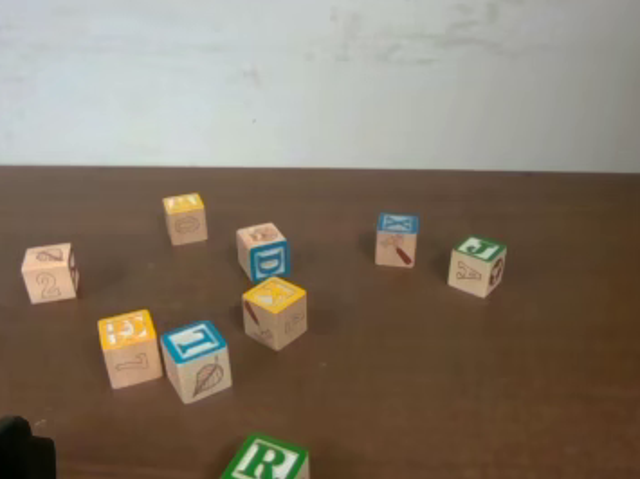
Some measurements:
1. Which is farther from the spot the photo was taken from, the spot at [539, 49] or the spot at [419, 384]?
the spot at [539, 49]
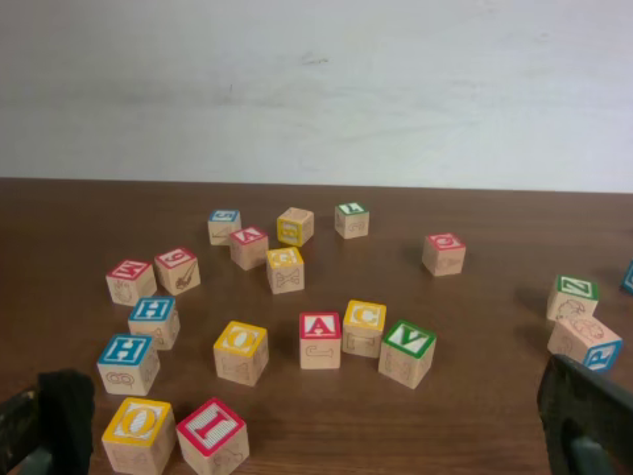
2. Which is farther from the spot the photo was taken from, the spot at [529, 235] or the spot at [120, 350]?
the spot at [529, 235]
